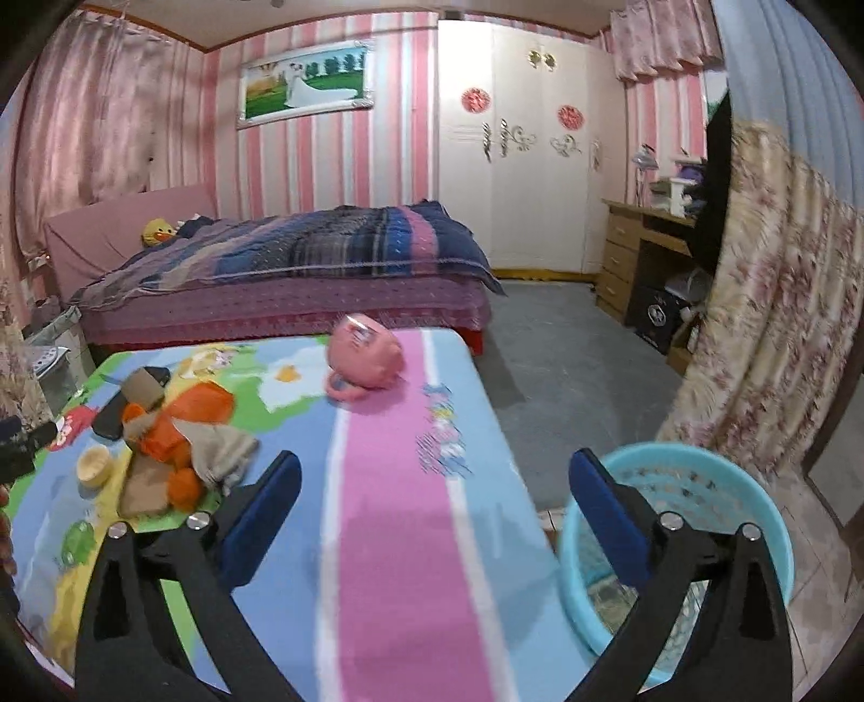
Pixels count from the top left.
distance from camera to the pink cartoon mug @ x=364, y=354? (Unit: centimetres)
approximately 36.1 cm

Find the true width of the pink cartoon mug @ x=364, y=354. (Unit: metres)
approximately 0.091 m

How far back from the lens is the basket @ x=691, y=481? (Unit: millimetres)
approximately 260 mm

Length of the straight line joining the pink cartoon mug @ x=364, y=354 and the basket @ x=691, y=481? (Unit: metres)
approximately 0.394 m

